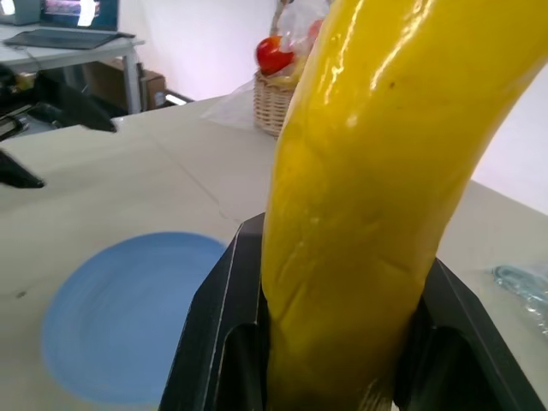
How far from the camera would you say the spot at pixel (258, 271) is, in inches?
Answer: 2.6 in.
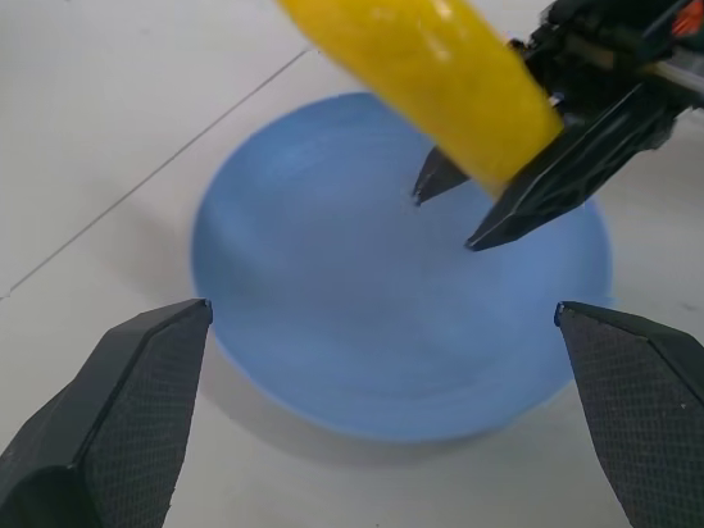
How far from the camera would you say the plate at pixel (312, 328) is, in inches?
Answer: 8.6 in.
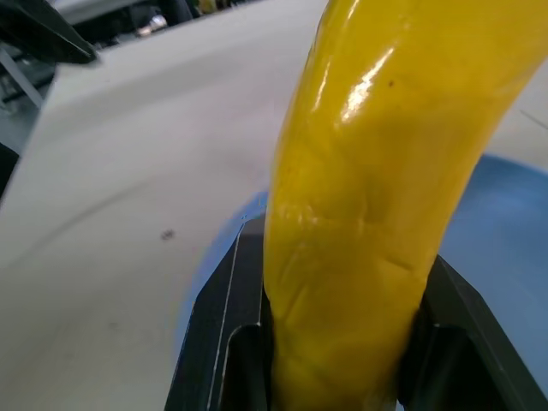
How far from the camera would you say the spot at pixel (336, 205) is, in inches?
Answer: 2.1 in.
